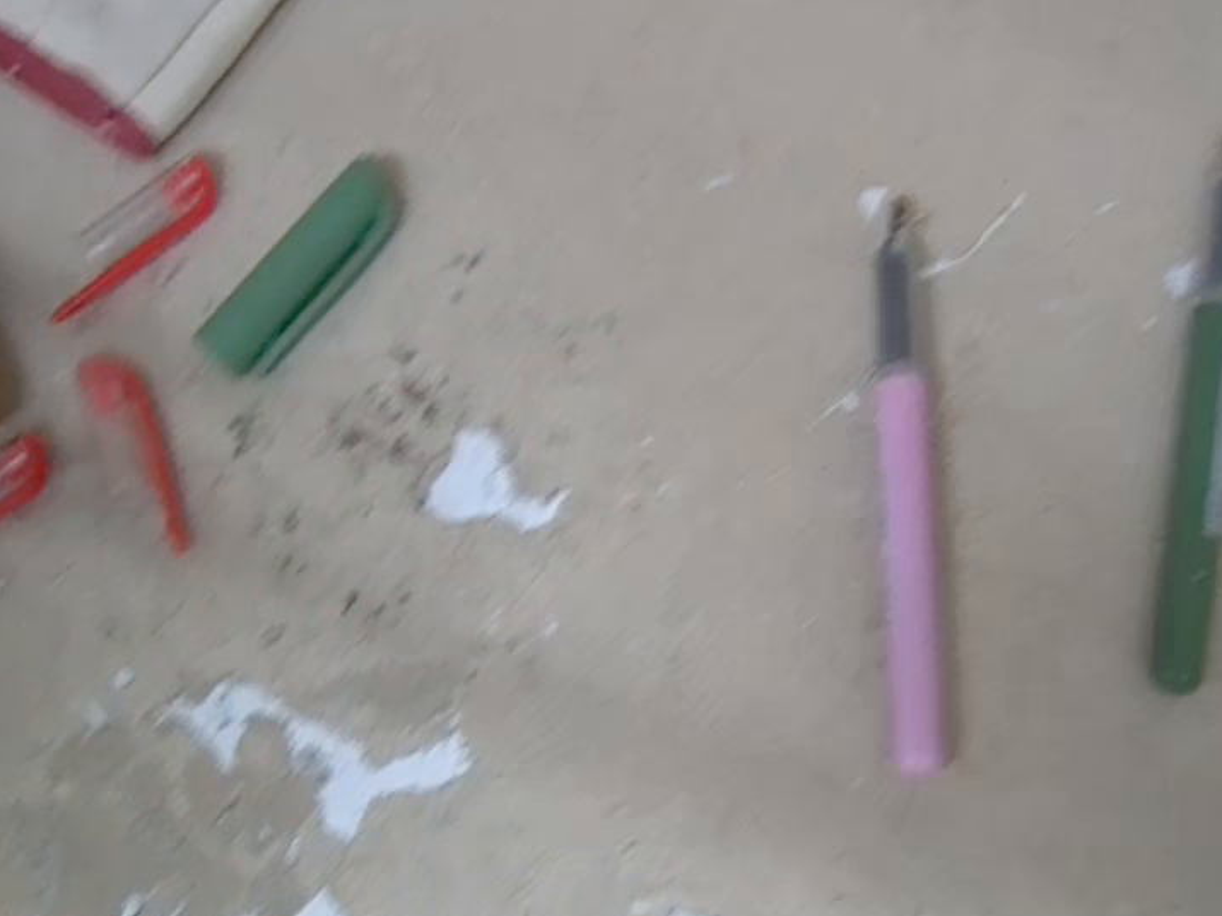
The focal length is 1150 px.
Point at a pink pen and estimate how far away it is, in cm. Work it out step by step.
Pixel: (904, 395)
Endpoints: (890, 204), (922, 774)
Size in pixels = √((922 − 890)² + (774 − 204)²) = 571 px
True size ≈ 12.3 cm
Depth = focal length × true size ÷ size in pixels = 1150 × 12.3 ÷ 571 = 24.8 cm
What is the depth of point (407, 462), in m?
0.265
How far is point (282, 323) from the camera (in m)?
0.270
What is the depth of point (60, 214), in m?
0.288
